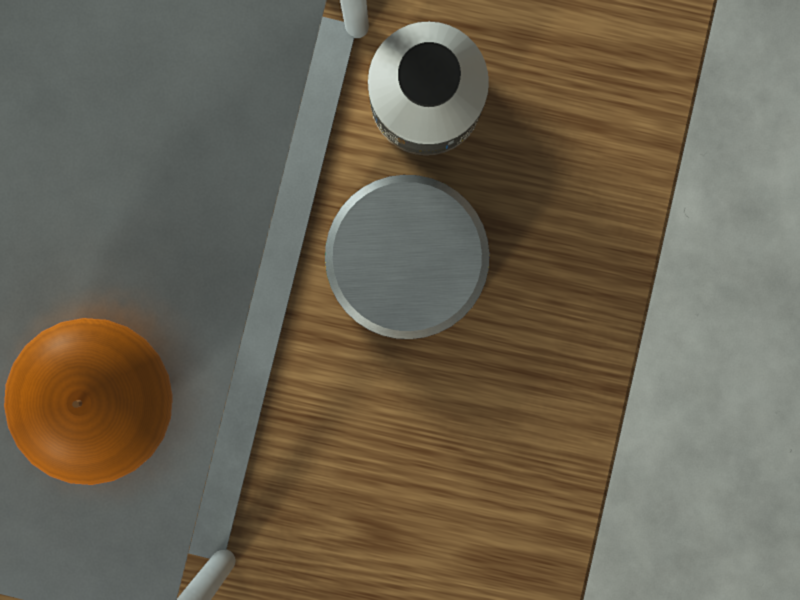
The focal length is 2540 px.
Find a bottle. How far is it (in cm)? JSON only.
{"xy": [427, 87], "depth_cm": 120.8}
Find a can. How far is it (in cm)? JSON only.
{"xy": [407, 256], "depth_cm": 131.0}
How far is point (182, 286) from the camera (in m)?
1.020
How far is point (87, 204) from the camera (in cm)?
102.0
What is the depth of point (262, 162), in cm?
102.0
